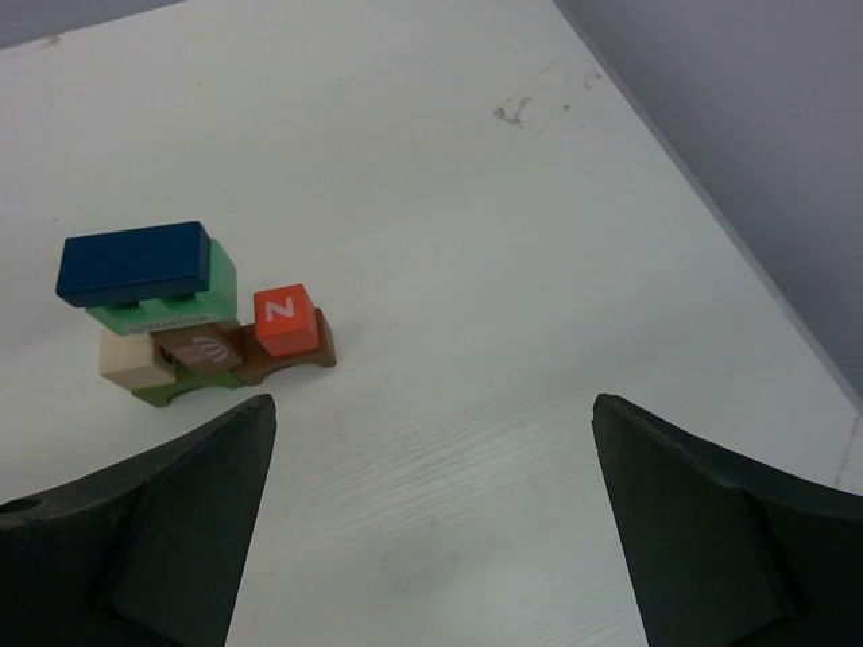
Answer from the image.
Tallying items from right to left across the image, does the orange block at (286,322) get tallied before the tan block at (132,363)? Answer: yes
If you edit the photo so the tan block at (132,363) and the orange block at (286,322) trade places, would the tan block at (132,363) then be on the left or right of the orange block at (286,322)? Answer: right
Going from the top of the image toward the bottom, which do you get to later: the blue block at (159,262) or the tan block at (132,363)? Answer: the tan block
